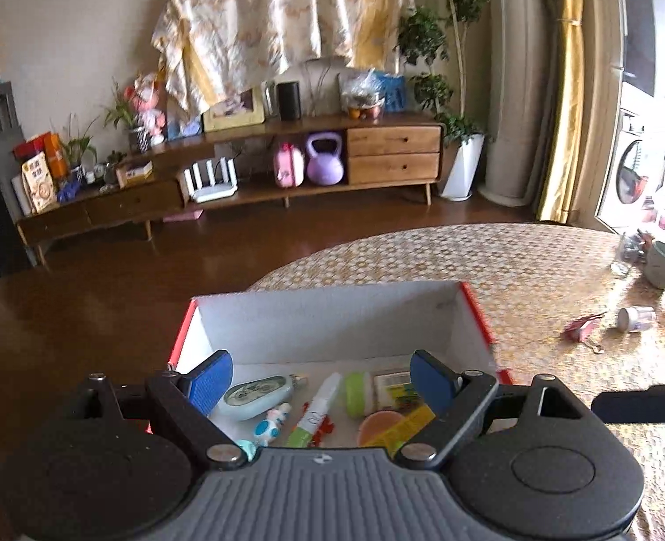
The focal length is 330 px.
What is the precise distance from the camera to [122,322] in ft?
3.856

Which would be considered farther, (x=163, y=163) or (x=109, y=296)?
(x=163, y=163)

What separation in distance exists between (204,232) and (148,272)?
38.8cm

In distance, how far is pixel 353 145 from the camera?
153.5 centimetres

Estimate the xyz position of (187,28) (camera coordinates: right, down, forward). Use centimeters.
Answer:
(-70.3, -120.3, 120.0)

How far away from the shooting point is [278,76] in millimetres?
1549

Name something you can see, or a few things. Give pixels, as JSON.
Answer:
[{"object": "small jar", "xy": [634, 319]}]

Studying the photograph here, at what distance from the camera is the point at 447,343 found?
1.201 ft

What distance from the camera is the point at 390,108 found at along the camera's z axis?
1725 mm

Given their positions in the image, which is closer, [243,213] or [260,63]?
[260,63]

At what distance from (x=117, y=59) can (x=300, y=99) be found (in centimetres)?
110.3

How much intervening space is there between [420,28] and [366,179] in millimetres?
860

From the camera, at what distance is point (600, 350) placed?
0.351 metres

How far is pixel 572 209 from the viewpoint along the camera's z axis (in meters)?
1.560

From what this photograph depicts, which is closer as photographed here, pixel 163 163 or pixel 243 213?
pixel 163 163

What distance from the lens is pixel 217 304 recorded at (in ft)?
1.072

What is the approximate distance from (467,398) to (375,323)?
0.265 metres

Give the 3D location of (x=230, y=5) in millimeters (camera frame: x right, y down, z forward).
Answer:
(-498, -1333, 1209)
